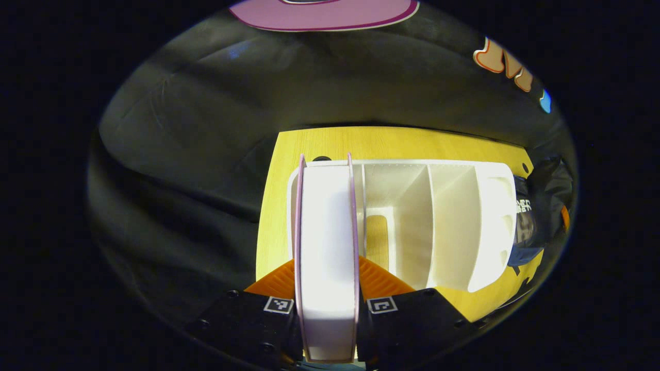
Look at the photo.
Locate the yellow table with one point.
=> (319, 141)
